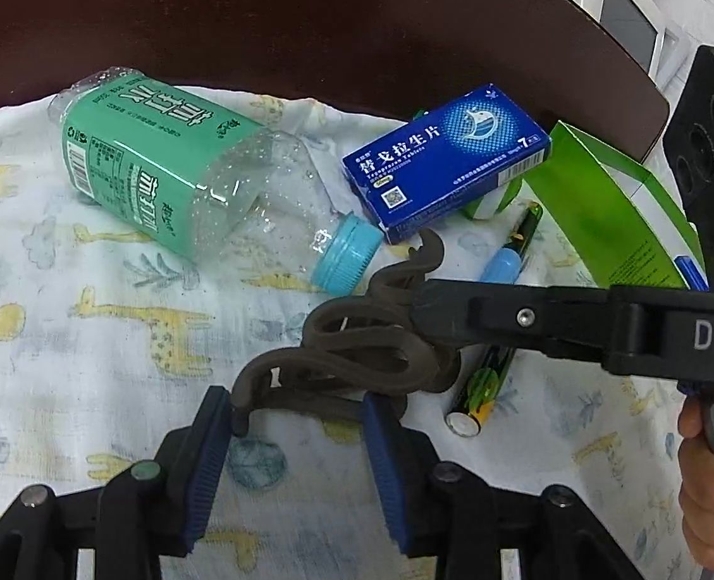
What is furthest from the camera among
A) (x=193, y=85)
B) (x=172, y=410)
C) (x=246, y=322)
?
(x=193, y=85)

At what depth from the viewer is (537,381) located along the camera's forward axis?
18.0cm

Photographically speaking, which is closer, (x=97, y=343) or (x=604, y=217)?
(x=97, y=343)

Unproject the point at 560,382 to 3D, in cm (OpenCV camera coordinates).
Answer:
(11.2, 4.8, 18.7)

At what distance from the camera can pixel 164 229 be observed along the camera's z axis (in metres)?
0.127

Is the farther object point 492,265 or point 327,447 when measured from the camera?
point 492,265

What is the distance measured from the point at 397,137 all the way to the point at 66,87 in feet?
0.605

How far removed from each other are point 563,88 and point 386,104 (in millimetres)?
171

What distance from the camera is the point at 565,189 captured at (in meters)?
0.288

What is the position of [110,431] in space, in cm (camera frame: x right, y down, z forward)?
(-7.6, 4.5, 9.8)

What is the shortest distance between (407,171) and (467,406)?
0.118m

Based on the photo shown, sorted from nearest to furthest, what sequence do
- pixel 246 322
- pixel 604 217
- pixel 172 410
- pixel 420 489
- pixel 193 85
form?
1. pixel 420 489
2. pixel 172 410
3. pixel 246 322
4. pixel 193 85
5. pixel 604 217

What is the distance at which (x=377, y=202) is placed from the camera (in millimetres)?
189

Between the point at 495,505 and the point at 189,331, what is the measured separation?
114mm

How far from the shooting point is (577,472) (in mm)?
156

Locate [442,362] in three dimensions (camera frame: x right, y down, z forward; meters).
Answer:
(0.029, 0.024, 0.128)

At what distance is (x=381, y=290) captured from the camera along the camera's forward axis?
133mm

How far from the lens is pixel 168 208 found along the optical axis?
118 mm

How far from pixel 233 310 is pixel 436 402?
89mm

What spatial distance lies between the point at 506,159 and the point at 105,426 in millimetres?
207

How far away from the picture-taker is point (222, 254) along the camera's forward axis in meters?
0.156

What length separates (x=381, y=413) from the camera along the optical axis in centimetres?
10.6
